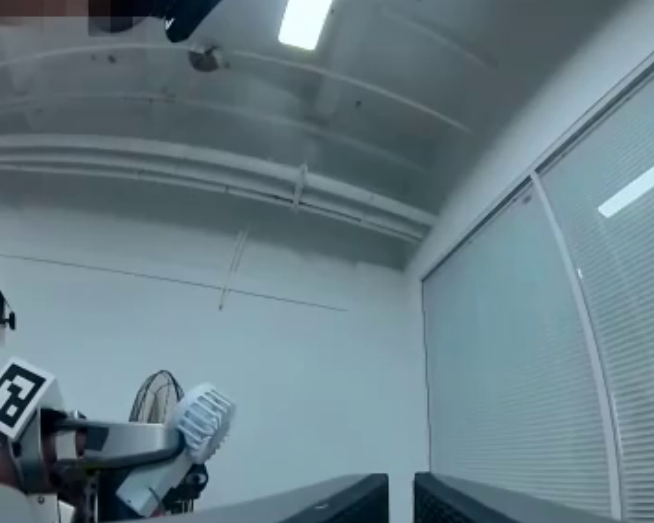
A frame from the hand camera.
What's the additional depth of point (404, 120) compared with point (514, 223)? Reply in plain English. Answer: Point (404, 120) is farther by 1.20 m.
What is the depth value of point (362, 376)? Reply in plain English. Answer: Somewhere near 1.76 m.
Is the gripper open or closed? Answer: The gripper looks slightly open, with a narrow gap between its fingers.
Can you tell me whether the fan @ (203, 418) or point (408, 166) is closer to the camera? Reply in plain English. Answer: The fan @ (203, 418) is in front.
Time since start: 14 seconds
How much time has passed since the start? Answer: 14 seconds have passed since the start.
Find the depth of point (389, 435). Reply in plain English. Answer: It's about 1.51 m away.
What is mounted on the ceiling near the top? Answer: a bright rectangular light
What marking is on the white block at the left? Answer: a black and white square code
